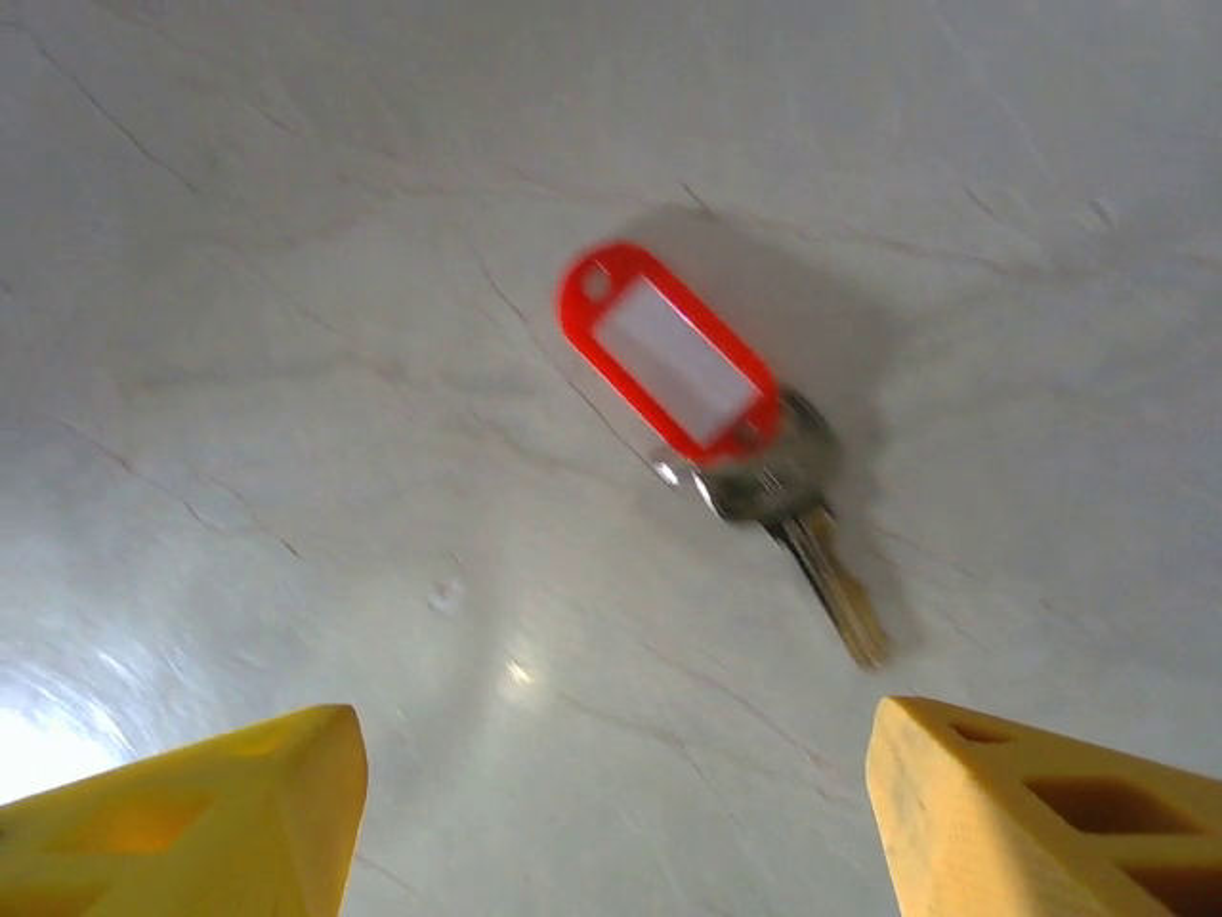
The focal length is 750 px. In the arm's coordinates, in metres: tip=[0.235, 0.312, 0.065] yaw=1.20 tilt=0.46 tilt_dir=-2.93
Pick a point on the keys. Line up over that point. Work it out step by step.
Keys: pixel (745, 451)
Going straight down, the gripper lands at: (686, 621)
Error right in the picture ≈ 0.012 m
Error up in the picture ≈ 0.033 m
Picture right, in the arm's axes = (cos(yaw), sin(yaw)) = (cos(1.20), sin(1.20)) = (0.362, 0.932)
Picture up, in the arm's axes = (-sin(yaw), cos(yaw)) = (-0.932, 0.362)
Move = error right · picture right + error up · picture up = 0.012 · (0.362, 0.932) + 0.033 · (-0.932, 0.362) = (-0.026, 0.023) m
Goal = tip + move = (0.235, 0.312) + (-0.026, 0.023) = (0.209, 0.335) m
Length of the move = √((-0.026)² + 0.023²) = 0.035 m
Already lined up (within 0.02 m)? 0.035 ≥ 0.02, so no
